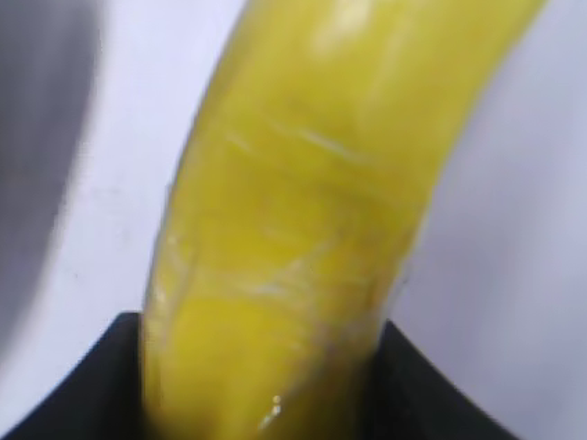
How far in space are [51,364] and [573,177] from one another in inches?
8.55

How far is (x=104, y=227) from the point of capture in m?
0.265

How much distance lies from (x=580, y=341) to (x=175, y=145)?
6.84 inches

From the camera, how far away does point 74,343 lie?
27.4 cm

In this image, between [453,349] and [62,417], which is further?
[453,349]

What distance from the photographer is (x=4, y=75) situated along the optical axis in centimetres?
25.3

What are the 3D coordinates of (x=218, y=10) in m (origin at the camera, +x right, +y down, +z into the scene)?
(-0.027, -0.076, 0.247)

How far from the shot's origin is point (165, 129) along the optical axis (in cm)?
25.7

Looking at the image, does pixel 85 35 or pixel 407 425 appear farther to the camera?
pixel 85 35

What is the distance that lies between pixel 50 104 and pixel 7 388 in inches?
4.72

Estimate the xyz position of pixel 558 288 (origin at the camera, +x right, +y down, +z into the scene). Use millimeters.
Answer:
(101, 26, 266)

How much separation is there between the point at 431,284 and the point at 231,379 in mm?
183

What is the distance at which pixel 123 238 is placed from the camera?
26.6 cm

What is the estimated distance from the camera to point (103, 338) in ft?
0.346

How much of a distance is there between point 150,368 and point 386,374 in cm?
3.4

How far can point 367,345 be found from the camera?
10.2 cm

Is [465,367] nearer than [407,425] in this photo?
No

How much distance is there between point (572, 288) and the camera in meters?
0.266

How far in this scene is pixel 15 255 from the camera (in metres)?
0.268

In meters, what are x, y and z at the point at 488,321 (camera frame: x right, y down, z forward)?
(0.076, 0.040, 0.270)

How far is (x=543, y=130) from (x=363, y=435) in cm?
18.3
